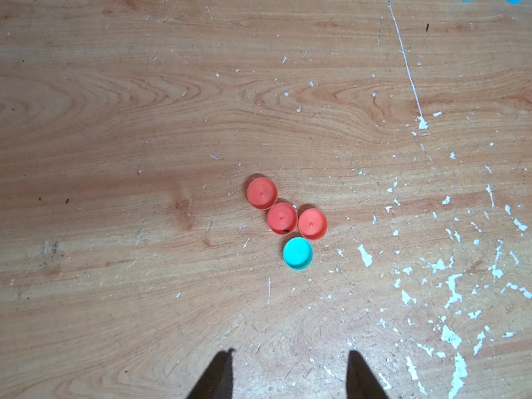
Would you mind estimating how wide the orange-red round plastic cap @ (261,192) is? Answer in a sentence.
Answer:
It measures about 0.026m.
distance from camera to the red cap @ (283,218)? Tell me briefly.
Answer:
Estimated at 0.246m.
